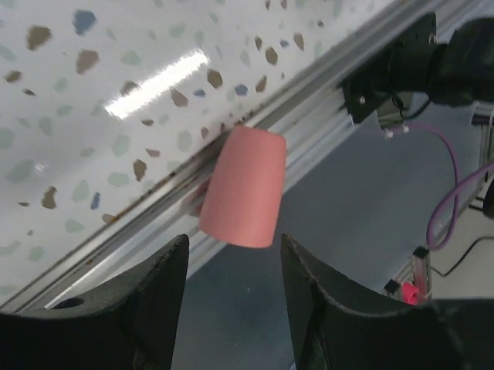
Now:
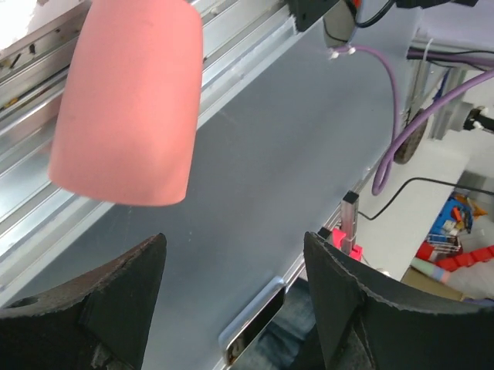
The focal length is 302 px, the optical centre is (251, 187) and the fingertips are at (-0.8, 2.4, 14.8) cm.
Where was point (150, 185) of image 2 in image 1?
[246, 234]
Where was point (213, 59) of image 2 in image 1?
[292, 151]
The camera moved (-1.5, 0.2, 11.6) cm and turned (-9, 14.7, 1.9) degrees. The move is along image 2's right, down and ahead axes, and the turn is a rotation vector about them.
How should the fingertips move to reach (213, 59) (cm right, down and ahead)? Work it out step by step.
Same point in image 1: (292, 151)
Lens distortion: small
Corrected for the turn = (292, 151) rotated by (9, -14.7, -1.9) degrees = (212, 101)
Parallax in y = 101 − 59 = 42 px
Pixels from centre = 101 − 187 = -86 px
Depth = (focal length × move down − pixels from centre × move ahead) ÷ parallax = (302 × 0.2 − (-86) × 11.6) ÷ 42 = (60.4 − (-997.6)) ÷ 42 = 1058 ÷ 42 = 25.2 cm
Right of the camera = (x − centre x) × depth ÷ focal length = (213 − 251) × 25.2 ÷ 302 = -3.2 cm
Down from the camera = (y − centre y) × depth ÷ focal length = (59 − 187) × 25.2 ÷ 302 = -10.7 cm
From the fingertips = (right, down, depth) − fingertips = (-3.2, -10.7, 25.2) − (-0.8, 2.4, 14.8) = (-2.4, -13.1, 10.4) cm
If I closed now, would that point be between the fingertips? no
